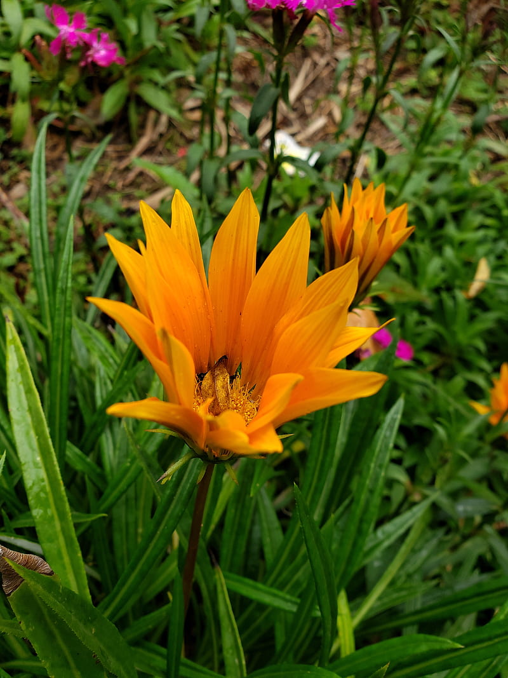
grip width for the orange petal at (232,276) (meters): 0.011
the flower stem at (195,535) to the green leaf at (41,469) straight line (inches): 1.8
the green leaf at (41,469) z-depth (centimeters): 19.4
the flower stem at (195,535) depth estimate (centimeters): 17.7
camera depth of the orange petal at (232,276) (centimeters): 17.7
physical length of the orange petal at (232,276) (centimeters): 4.3
